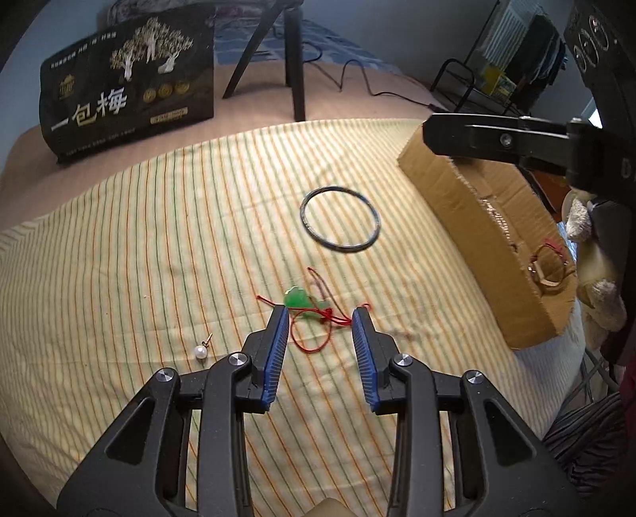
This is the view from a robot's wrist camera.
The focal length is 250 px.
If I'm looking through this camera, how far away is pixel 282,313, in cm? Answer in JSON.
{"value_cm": 11.1}
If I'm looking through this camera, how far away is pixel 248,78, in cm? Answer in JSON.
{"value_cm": 32.4}
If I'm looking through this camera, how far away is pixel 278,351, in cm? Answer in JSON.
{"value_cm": 8.9}
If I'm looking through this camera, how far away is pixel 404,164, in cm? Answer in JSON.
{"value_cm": 25.1}
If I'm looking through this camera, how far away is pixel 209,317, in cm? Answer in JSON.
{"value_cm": 14.4}
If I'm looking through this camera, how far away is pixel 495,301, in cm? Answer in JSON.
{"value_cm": 18.9}
